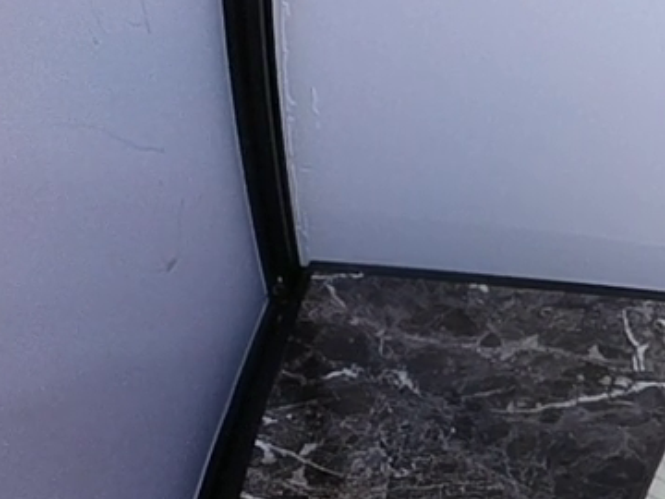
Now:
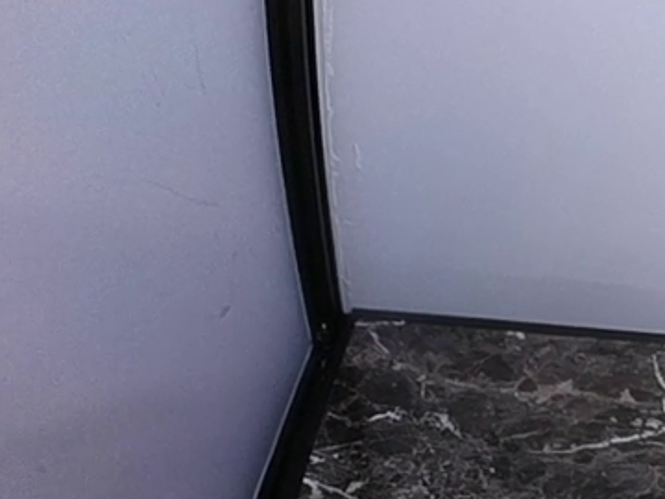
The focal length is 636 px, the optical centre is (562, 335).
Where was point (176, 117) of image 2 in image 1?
[116, 56]
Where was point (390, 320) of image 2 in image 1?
[348, 273]
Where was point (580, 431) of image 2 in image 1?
[546, 389]
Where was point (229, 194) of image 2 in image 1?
[176, 140]
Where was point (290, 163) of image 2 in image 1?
[243, 107]
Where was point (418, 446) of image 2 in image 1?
[375, 405]
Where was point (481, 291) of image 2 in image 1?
[443, 241]
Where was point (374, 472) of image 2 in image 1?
[329, 433]
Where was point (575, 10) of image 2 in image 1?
out of view
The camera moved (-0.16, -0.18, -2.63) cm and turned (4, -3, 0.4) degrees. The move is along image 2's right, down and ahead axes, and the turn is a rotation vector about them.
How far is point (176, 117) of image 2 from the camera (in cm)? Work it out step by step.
Match in image 1: (116, 56)
Lens distortion: too large to triangulate
Estimated depth ≈ 30.4 cm
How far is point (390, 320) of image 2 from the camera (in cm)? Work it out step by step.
Match in image 1: (348, 273)
Lens distortion: too large to triangulate
Estimated depth ≈ 57.9 cm
